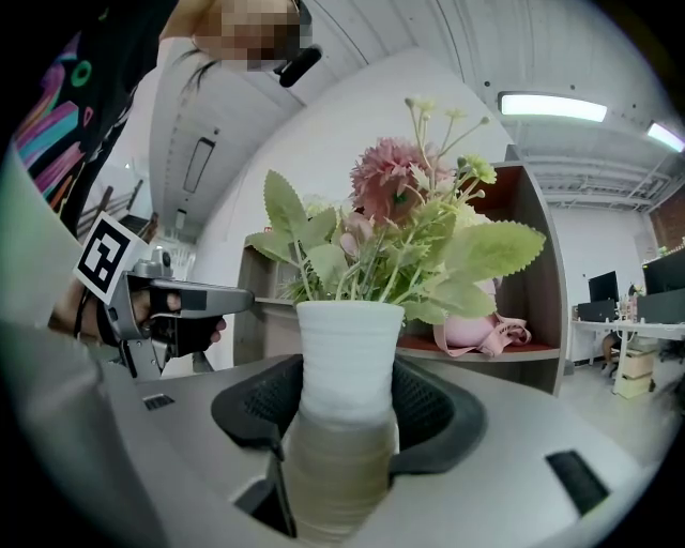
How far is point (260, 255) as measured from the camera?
69.4 cm

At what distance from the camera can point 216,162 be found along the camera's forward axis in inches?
57.73

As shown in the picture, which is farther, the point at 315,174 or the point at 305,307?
the point at 315,174

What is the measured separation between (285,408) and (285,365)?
0.027 meters

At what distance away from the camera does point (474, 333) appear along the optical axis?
17.2cm

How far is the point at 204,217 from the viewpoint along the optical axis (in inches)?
93.40

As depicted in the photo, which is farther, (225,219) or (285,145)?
(225,219)

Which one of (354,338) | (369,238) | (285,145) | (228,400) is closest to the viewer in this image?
(228,400)

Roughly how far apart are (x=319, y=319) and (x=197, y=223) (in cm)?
382.4

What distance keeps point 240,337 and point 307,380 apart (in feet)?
2.217

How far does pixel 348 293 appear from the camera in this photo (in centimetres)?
9.5

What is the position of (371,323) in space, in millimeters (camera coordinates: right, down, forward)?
(14, 25, 76)

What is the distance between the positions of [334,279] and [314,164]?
2.741 feet

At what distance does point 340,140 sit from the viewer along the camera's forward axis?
64.6 centimetres

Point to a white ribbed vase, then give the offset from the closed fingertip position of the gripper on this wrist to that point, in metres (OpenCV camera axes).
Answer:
(348, 368), offset (0.009, -0.005, -0.032)

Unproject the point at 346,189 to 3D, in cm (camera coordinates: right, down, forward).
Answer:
(1.0, -30.0, 54.9)

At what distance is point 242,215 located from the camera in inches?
44.63

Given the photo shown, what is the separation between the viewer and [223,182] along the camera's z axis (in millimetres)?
1783
